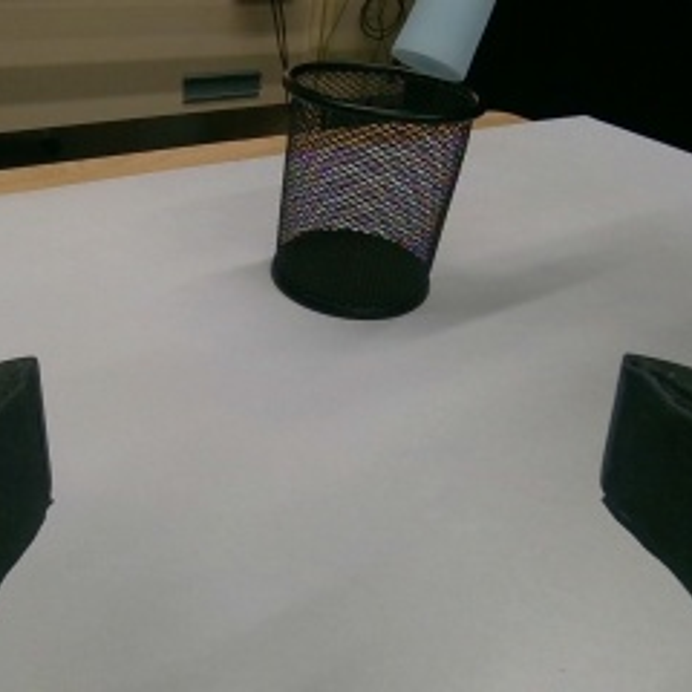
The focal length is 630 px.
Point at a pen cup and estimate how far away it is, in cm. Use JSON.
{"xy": [382, 119], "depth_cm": 24.8}
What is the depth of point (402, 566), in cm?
19.1
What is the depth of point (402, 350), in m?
0.283
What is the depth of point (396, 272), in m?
0.294
